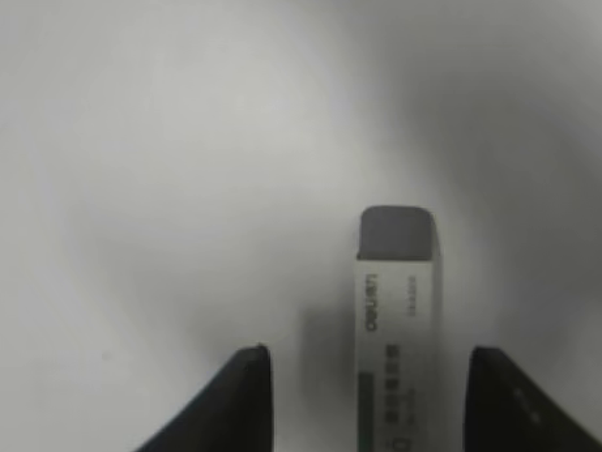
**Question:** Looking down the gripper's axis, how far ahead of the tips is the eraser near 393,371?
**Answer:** 0.6 inches

